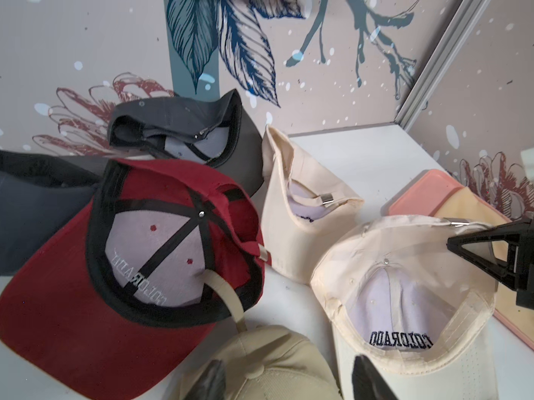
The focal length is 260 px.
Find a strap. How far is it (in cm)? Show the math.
Position in the image: (213, 280)
Edge pixels: (207, 269), (245, 323)
Span in the image = √((245 − 207)² + (323 − 269)²) = 66 px
Actual span ≈ 7.9 cm
Distance from the camera = focal length × actual span / span in the image = 260 × 7.9 / 66 = 31.1 cm
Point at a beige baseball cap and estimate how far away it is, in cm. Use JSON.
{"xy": [408, 301], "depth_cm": 37.1}
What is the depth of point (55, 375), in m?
0.251
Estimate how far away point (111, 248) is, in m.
0.293
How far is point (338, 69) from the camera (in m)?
0.605
